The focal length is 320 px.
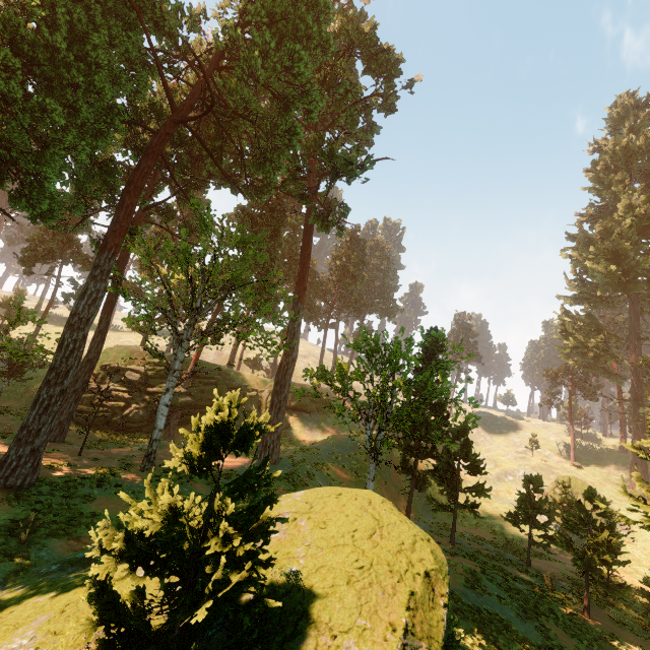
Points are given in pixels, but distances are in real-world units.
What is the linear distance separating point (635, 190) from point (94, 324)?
104330 mm

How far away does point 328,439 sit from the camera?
32.7 meters

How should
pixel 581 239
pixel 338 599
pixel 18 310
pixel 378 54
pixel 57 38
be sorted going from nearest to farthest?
pixel 338 599 → pixel 57 38 → pixel 18 310 → pixel 378 54 → pixel 581 239

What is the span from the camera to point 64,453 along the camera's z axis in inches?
755

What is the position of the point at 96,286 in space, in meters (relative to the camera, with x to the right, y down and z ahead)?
(-10.73, -1.79, 15.30)

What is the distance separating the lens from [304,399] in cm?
4131

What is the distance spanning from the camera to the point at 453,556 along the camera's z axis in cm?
1988

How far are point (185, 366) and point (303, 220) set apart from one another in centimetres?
2782

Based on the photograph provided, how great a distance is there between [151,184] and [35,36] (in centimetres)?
1452

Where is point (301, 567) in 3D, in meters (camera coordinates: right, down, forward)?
(-0.43, 4.36, 5.84)

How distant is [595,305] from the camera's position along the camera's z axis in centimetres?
5450

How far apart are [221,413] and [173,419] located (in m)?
30.6

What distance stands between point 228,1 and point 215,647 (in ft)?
112

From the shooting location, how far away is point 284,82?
2309cm

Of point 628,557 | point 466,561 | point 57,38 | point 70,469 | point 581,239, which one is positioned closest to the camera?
point 57,38

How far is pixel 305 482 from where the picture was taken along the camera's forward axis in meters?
22.9

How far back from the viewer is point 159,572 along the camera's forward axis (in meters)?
4.71

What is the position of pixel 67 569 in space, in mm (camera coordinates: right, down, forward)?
(-6254, 5933, 7895)

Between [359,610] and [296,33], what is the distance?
93.1 feet

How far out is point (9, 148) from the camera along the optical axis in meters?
12.7

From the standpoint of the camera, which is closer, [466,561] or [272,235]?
[466,561]
